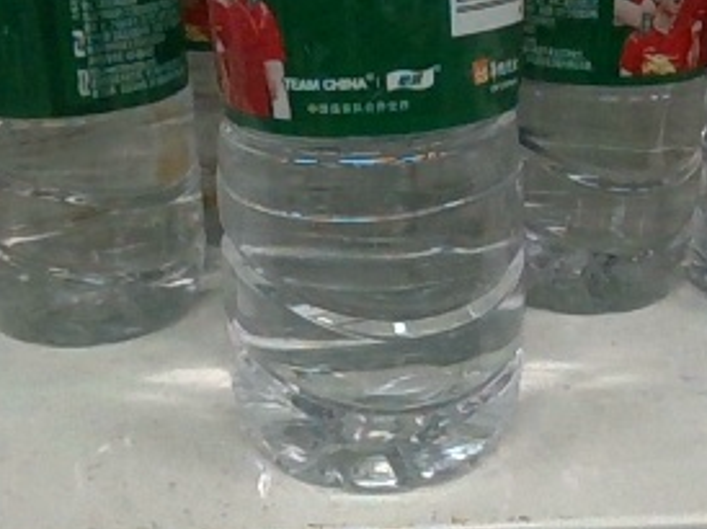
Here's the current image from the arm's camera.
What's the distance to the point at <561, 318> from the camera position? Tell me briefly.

The point at <561, 318> sits about 27.8 centimetres away.

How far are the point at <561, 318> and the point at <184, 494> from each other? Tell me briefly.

Approximately 11.9 centimetres.

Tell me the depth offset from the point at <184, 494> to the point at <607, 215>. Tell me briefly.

Looks like 6.0 centimetres.

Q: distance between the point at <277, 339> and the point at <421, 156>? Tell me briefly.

That's roughly 5.1 centimetres.

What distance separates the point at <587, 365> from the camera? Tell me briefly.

It's about 25.5 centimetres away.

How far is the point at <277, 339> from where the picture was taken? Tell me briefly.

It's 20.3 centimetres away.

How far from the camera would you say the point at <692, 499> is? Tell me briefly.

Maybe 20.4 centimetres.

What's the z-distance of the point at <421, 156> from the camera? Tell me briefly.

17.3 centimetres or so.

